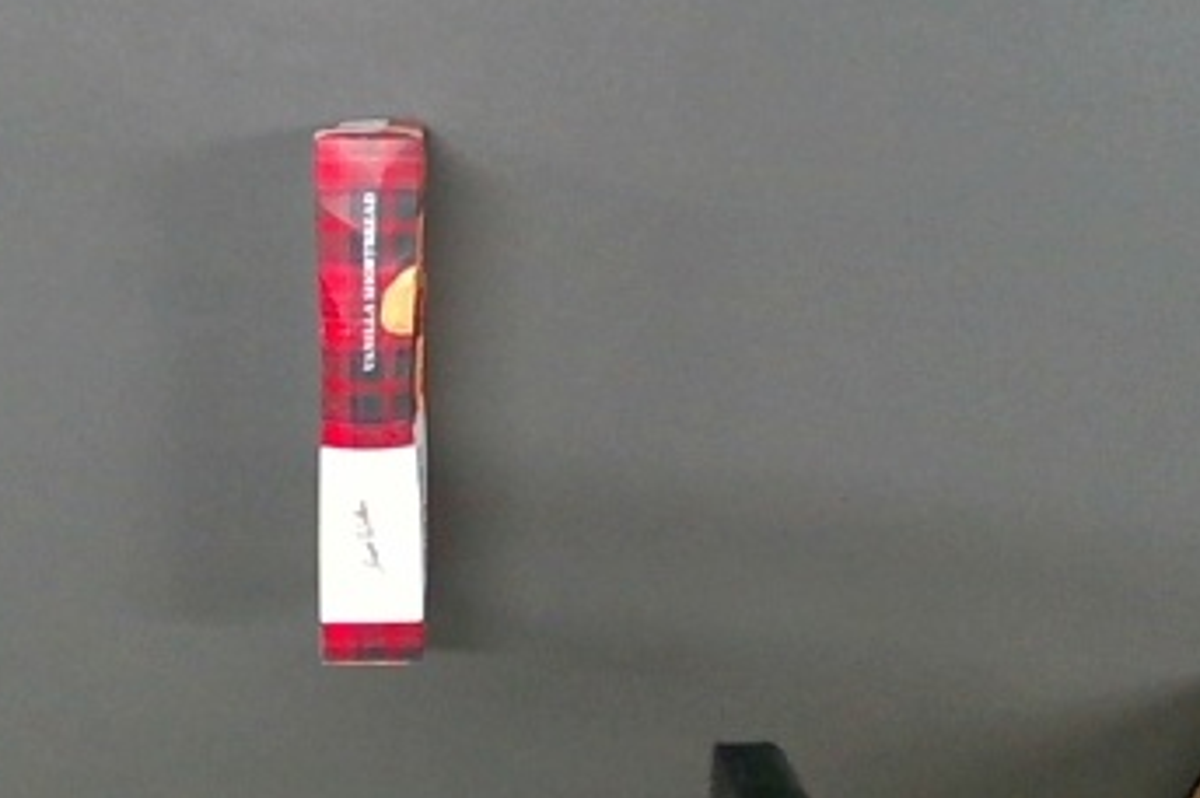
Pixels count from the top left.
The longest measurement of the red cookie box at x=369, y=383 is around 21.4 centimetres.
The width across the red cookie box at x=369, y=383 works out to 4.0 centimetres.
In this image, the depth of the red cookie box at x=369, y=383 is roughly 52.5 centimetres.
